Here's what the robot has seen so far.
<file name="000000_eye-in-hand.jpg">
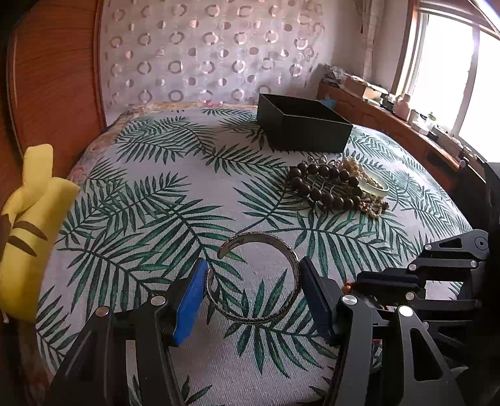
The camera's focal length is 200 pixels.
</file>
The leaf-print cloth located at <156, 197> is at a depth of 19.2 cm.
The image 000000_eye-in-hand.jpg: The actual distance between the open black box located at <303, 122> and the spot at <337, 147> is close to 8.2 cm.
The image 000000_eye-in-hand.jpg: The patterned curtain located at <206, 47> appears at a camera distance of 149.7 cm.
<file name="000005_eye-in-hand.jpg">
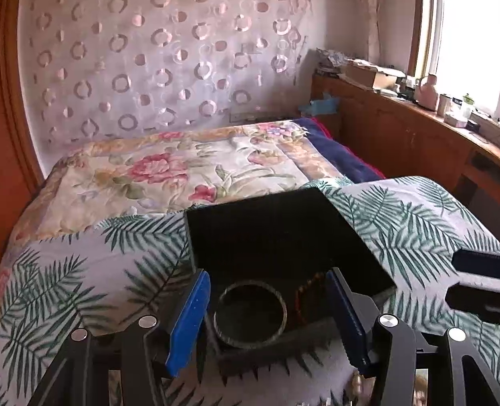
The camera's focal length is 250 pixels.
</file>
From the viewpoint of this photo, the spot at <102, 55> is 133.5 cm away.
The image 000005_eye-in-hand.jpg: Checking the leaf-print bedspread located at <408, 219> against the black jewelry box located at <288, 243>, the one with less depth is the black jewelry box.
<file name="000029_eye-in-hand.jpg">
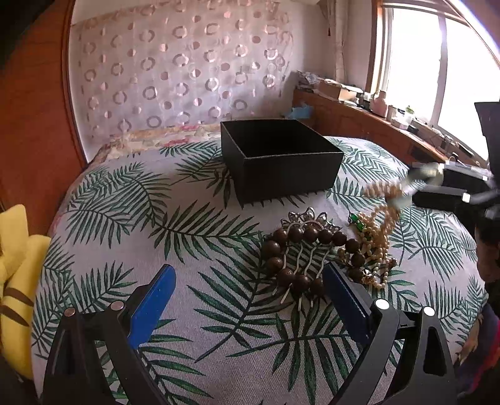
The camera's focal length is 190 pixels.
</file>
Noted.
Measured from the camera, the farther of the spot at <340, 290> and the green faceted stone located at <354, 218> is the green faceted stone located at <354, 218>.
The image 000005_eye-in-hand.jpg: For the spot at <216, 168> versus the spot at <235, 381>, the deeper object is the spot at <216, 168>.
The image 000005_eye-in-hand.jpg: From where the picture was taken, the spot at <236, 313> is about 18.1 cm away.
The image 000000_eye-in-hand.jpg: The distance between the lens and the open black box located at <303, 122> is 26.0 cm.
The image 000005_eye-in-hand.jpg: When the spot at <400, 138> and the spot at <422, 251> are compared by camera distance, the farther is the spot at <400, 138>.
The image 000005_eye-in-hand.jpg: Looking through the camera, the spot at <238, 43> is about 163.0 cm away.
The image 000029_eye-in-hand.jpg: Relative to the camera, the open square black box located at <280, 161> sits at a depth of 18.7 cm.
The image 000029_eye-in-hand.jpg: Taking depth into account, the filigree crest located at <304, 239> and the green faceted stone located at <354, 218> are 8.0 cm apart.
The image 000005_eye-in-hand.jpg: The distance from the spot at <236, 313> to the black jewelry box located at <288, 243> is 9.1 cm.
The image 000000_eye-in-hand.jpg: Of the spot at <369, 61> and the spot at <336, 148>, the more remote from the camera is the spot at <369, 61>.
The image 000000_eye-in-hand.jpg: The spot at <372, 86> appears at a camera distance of 137.1 cm.
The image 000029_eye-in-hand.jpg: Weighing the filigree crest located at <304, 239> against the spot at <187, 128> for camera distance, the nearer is the filigree crest located at <304, 239>.
